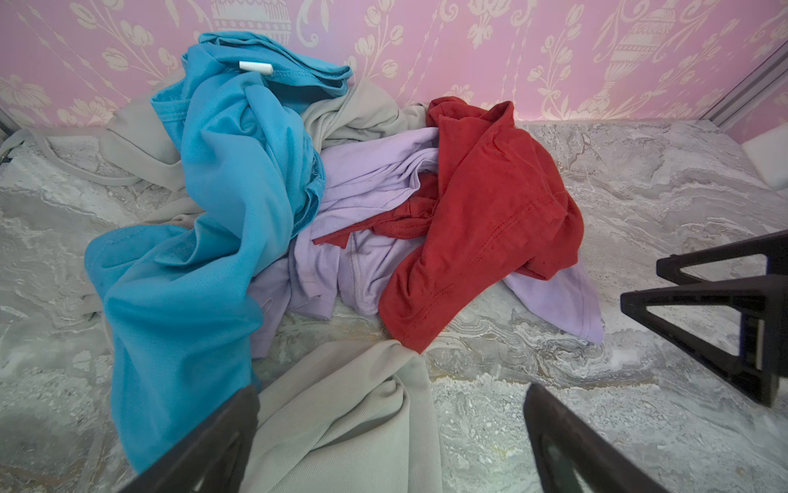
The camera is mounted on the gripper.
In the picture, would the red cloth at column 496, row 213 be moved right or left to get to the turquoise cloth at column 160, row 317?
left
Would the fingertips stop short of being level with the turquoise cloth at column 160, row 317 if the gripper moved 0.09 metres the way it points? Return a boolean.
false
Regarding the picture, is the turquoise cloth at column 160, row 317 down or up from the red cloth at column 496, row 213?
down
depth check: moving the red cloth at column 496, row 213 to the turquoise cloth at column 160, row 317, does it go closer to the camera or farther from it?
closer
